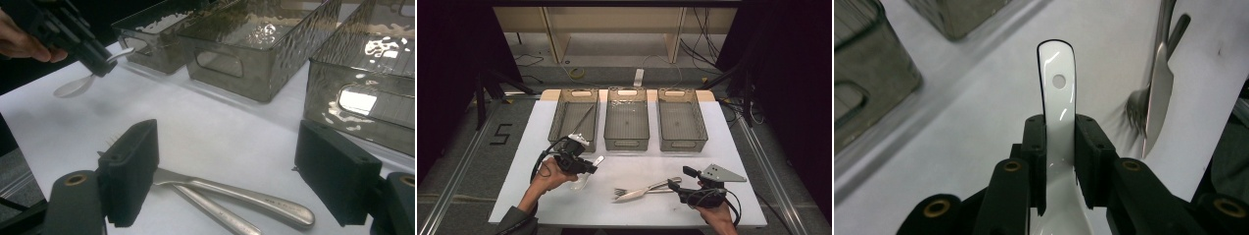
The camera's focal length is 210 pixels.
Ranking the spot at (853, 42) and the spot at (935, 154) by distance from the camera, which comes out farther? spot at (935, 154)
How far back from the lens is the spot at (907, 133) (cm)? 15.2
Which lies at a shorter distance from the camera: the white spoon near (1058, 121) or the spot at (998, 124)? white spoon near (1058, 121)
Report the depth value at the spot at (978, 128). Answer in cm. 16.5
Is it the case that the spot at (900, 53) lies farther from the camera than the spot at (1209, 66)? no
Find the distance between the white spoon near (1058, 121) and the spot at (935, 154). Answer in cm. 11.0
